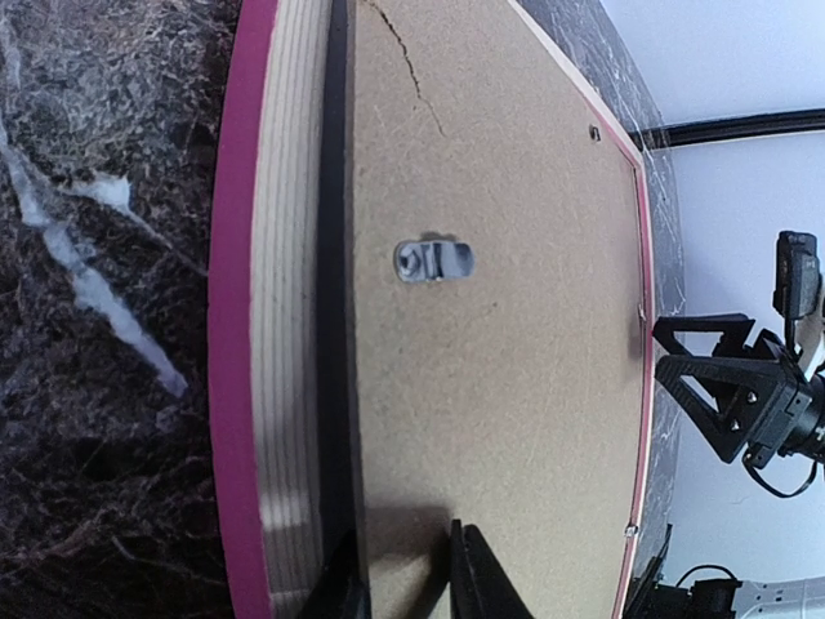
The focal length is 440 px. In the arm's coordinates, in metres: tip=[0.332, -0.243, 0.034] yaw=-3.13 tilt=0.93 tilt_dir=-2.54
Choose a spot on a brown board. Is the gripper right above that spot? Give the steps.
Brown board: at (499, 387)
Spot straight below the gripper: (409, 544)
Gap right in the image ≈ 0.045 m
Gap up in the image ≈ 0.032 m
Image right, in the arm's axes = (cos(yaw), sin(yaw)) = (cos(-3.13), sin(-3.13)) = (-1.000, -0.012)
Image up, in the arm's axes = (-sin(yaw), cos(yaw)) = (0.012, -1.000)
Move = gap right * image right + gap up * image up = 0.045 * (-1.000, -0.012) + 0.032 * (0.012, -1.000) = (-0.045, -0.033) m
Goal = tip + move = (0.332, -0.243) + (-0.045, -0.033) = (0.287, -0.276) m
Length of the move = sqrt((-0.045)^2 + (-0.033)^2) = 0.056 m
Lined up (within 0.02 m)? 0.056 >= 0.02, so no
